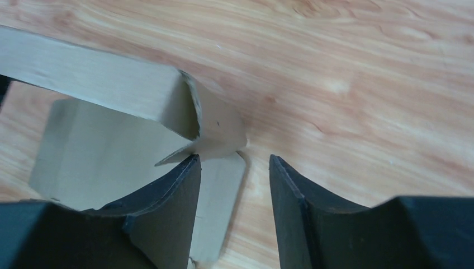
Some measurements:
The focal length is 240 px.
[INFO] the cardboard at (x=101, y=157) left/right from fingers: 15.0cm to the left.
[INFO] lens-to-cardboard at (x=101, y=157) distance: 27.9cm.
